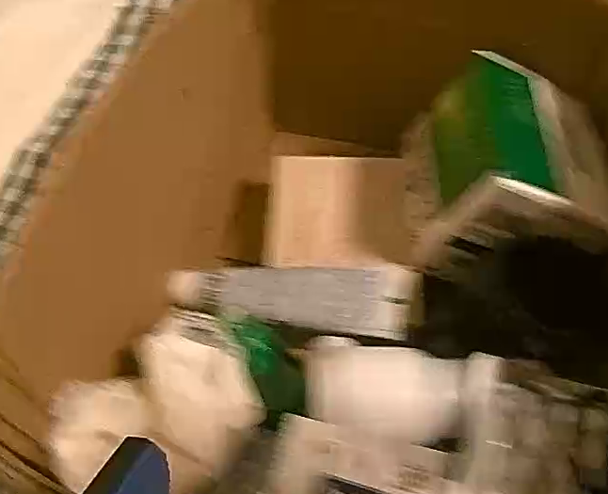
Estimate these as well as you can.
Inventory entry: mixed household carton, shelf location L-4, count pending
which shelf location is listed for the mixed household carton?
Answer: L-4
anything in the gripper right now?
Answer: nothing visibly held
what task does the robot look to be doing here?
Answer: probably picking or sorting items in a box
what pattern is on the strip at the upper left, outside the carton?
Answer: dark and light checks
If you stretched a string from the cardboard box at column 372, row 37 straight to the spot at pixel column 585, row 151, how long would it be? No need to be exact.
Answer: 12 cm.
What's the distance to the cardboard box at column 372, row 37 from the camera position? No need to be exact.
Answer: 28 cm.
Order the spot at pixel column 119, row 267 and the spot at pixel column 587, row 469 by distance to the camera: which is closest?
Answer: The spot at pixel column 587, row 469.
